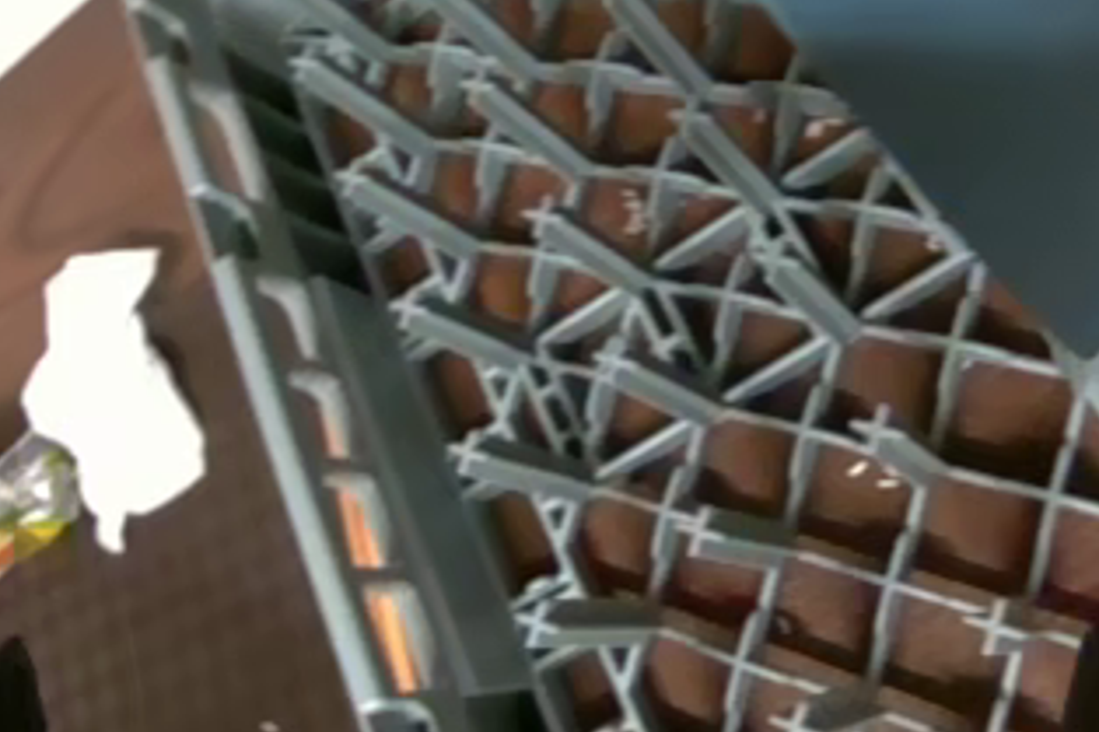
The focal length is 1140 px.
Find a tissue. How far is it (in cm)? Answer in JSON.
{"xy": [103, 401], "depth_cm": 50.4}
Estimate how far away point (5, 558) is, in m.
0.52
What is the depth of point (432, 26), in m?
0.49
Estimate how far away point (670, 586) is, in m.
0.39
